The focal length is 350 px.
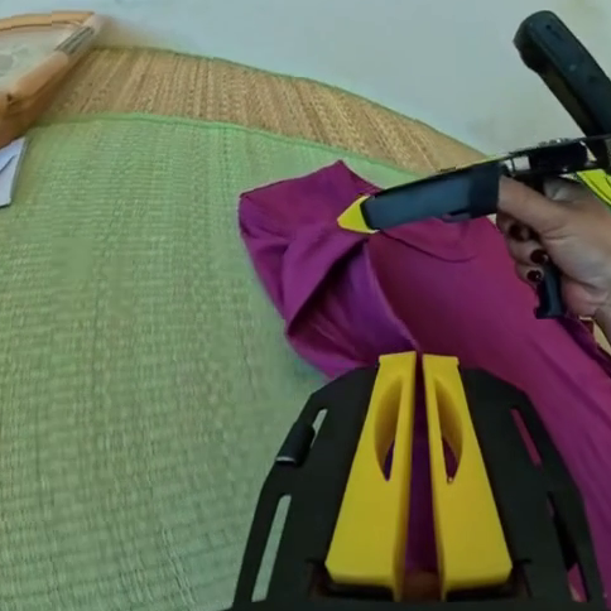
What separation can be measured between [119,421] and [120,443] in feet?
0.046

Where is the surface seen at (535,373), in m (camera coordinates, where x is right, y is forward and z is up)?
(0.267, 0.352, -0.073)

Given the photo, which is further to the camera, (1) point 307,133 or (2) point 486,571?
(1) point 307,133

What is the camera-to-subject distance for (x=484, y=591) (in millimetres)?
46

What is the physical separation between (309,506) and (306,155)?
477 millimetres

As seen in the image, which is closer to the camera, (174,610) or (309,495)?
(309,495)

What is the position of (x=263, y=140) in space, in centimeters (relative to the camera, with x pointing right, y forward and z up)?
(-6.6, 46.8, 21.8)

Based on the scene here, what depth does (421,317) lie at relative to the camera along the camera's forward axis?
34.3cm

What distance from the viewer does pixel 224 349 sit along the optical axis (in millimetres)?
257

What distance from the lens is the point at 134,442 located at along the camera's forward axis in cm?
19.8

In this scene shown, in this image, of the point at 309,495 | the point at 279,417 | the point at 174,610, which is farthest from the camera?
the point at 279,417

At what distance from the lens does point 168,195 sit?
0.344m

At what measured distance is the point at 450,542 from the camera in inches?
2.16

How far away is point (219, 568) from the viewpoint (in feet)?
0.534

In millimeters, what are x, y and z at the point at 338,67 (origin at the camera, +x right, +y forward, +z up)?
(35, 694, 510)

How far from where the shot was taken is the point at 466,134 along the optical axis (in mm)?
873

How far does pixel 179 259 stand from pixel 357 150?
37.5 centimetres

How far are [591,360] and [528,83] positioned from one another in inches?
30.91

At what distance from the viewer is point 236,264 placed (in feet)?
1.026

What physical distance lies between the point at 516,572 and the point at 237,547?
171 mm

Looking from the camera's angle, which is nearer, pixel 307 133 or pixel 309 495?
pixel 309 495

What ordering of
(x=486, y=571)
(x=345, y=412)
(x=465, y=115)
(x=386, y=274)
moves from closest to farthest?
(x=486, y=571) → (x=345, y=412) → (x=386, y=274) → (x=465, y=115)

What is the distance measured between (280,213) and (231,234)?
5.4 centimetres
